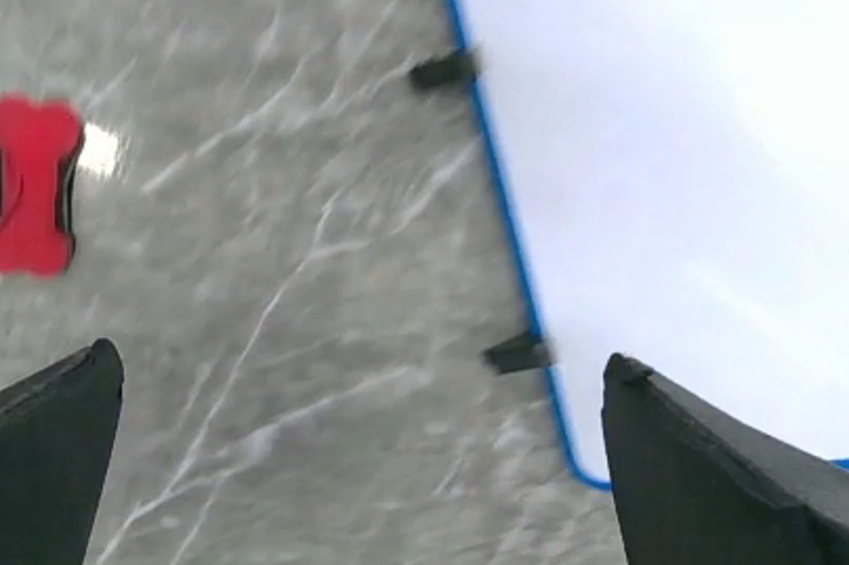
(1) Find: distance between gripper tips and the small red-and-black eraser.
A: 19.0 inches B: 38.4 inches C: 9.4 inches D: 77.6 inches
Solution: C: 9.4 inches
